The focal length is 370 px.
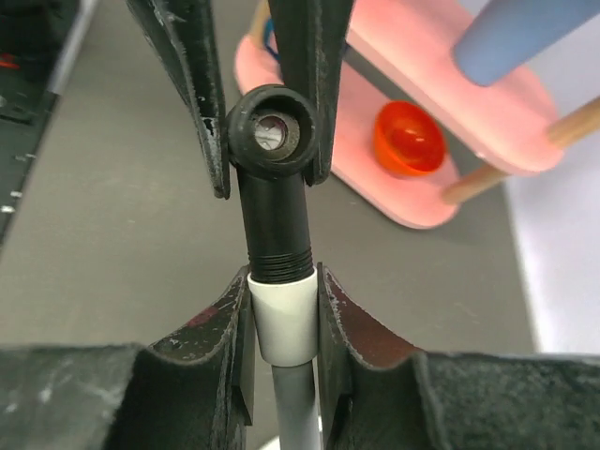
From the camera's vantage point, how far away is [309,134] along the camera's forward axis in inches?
3.84

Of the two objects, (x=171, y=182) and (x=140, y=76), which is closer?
(x=171, y=182)

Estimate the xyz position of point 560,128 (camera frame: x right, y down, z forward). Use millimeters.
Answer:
(286, -109, 399)

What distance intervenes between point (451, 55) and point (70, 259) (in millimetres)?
445

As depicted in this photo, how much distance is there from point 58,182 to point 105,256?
0.302ft

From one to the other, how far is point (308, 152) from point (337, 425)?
0.065 m

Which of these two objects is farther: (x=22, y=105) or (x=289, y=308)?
(x=22, y=105)

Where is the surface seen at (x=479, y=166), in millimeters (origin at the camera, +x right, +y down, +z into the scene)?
(319, -110, 649)

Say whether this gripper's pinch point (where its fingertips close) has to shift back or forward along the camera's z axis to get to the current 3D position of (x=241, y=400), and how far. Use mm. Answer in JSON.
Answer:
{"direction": "back", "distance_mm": 56}

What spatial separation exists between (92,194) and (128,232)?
0.180 feet

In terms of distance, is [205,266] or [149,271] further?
[205,266]

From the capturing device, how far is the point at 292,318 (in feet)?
0.378

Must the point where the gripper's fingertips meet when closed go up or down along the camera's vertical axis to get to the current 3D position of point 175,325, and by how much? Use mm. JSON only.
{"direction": "down", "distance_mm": 79}

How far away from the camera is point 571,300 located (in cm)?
56.2

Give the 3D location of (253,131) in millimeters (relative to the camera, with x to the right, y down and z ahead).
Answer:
(-12, -25, 96)

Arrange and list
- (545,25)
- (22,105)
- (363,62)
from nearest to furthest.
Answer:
(545,25), (22,105), (363,62)

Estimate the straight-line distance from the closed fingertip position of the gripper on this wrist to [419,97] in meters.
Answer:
0.285

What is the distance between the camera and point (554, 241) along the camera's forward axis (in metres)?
0.604

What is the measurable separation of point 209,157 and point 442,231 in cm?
52.9

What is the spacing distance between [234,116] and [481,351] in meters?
0.546

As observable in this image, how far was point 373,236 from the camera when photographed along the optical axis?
0.511 metres

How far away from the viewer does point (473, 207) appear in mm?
621

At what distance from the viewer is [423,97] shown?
0.359m

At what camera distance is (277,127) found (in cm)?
9.9

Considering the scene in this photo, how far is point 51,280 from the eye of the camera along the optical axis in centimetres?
34.1

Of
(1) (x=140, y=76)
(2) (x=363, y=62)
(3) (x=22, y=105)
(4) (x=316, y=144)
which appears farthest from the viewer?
(2) (x=363, y=62)

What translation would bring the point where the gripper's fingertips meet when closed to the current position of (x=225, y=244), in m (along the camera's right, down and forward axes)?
(-0.082, -0.002, 0.274)
